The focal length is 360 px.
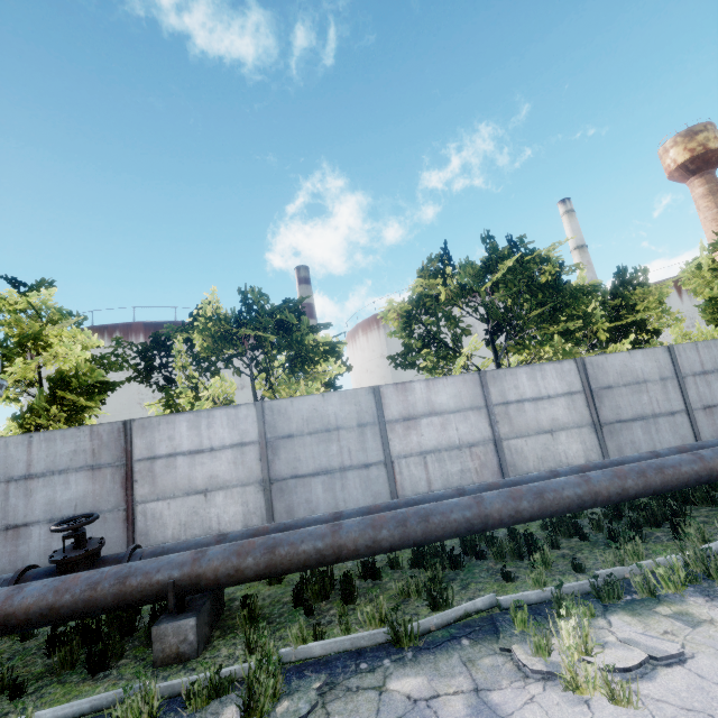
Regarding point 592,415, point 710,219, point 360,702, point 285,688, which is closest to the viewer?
point 360,702

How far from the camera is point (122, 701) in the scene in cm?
413

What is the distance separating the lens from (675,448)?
773cm

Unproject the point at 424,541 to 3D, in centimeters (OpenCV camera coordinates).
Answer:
(103, 285, 562)

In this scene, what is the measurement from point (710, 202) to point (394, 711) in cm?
8261

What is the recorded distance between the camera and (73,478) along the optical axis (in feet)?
25.6

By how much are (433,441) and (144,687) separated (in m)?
6.81

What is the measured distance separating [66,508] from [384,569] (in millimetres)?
6809

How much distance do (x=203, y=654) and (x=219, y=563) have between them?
116 cm

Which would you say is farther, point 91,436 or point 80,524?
point 91,436

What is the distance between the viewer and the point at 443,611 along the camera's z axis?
4766 mm

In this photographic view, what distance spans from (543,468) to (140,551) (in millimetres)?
8999

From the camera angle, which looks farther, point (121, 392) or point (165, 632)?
point (121, 392)

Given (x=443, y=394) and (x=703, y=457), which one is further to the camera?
(x=443, y=394)

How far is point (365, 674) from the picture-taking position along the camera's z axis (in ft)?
13.1

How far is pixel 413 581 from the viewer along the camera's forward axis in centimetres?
620

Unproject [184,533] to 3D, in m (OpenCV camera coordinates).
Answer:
(-3.80, 3.80, 7.82)

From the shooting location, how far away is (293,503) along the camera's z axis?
27.1 feet

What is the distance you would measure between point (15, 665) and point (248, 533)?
378 centimetres

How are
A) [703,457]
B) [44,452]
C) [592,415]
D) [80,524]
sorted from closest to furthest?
[80,524], [703,457], [44,452], [592,415]

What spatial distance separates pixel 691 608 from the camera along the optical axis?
423cm

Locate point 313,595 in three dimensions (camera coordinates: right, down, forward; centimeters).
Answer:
(-78, 404, 614)

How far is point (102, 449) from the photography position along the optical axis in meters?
8.00
